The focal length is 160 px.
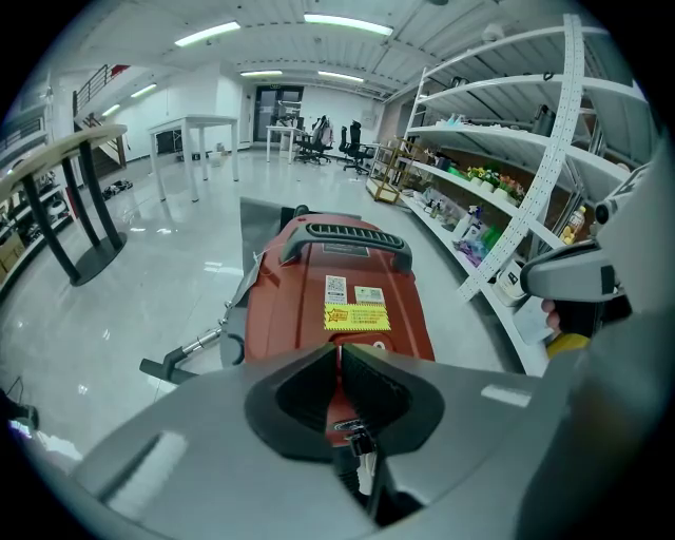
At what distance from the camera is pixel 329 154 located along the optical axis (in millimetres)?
5281

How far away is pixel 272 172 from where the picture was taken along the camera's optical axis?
2191 mm

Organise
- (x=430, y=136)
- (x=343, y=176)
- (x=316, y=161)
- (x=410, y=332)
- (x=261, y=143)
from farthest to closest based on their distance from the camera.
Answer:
(x=261, y=143), (x=316, y=161), (x=343, y=176), (x=430, y=136), (x=410, y=332)

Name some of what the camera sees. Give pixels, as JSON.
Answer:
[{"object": "shelves", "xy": [496, 143]}]

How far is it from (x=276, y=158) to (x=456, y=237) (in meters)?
4.189

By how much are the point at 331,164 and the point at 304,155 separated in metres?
0.777

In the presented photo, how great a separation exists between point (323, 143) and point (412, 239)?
343.8cm

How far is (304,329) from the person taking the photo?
0.408ft

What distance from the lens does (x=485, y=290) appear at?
687 mm

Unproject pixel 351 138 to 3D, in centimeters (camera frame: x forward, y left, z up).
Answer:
(304.8, -32.8, 293.6)

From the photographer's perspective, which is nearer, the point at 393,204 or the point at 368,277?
the point at 368,277

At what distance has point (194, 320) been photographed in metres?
0.452

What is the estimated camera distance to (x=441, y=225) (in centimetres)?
121.3

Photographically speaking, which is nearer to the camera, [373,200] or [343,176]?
[373,200]

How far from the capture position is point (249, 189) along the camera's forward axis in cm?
147.5

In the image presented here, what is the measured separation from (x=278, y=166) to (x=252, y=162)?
2.081 ft

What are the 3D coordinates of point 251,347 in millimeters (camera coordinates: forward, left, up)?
(119, 73, -69)

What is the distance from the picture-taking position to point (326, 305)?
14.2 cm
